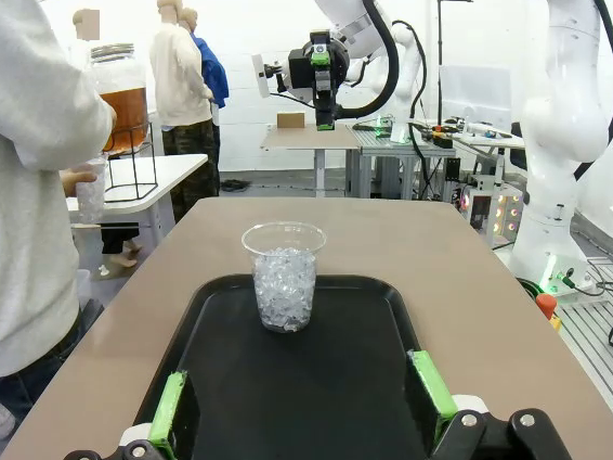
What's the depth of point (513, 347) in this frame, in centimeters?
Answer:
40.4 centimeters
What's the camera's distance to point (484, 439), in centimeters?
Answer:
9.1 centimeters
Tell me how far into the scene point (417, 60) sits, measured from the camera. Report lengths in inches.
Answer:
88.3 inches
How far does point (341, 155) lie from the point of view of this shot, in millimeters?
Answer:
4350 millimeters
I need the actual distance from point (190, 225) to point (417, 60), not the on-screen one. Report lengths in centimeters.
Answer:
205.6 centimeters
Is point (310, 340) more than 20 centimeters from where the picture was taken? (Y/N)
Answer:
Y
